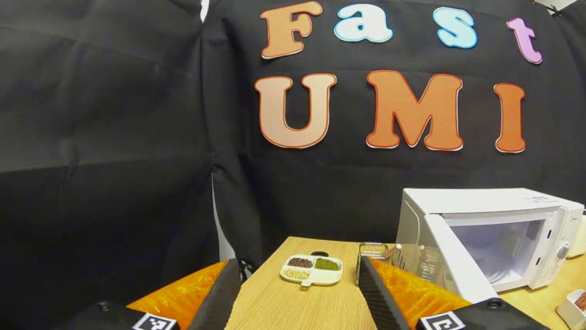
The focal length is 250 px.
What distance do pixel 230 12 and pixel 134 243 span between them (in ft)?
3.98

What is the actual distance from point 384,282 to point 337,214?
0.85 m

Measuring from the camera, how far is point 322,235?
3.228 ft

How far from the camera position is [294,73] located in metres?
0.92

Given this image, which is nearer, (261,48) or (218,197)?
(261,48)

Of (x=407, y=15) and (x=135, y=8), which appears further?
(x=407, y=15)

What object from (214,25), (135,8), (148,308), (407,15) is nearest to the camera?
(148,308)

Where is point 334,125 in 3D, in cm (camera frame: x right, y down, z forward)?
(15.1, -16.6, 88.4)

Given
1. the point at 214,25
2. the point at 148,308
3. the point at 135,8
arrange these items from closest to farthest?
the point at 148,308 → the point at 135,8 → the point at 214,25

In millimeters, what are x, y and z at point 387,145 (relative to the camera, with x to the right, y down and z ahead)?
(335, -76, 828)

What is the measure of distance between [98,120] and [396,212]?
104.1cm

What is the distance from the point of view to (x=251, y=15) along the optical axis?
0.96 metres

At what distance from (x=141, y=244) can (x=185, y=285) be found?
0.72 metres

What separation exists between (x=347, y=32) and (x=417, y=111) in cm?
46.0

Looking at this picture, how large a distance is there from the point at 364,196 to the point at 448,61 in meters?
0.69

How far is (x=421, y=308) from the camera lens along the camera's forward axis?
0.08 meters

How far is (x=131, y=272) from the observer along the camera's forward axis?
580mm

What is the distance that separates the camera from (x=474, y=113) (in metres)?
0.72

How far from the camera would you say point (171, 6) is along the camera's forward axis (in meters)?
0.79

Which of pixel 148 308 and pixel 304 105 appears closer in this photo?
pixel 148 308

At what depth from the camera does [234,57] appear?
3.374ft

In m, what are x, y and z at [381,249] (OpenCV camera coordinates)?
(0.230, 0.253, 0.580)

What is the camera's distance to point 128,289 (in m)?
0.55
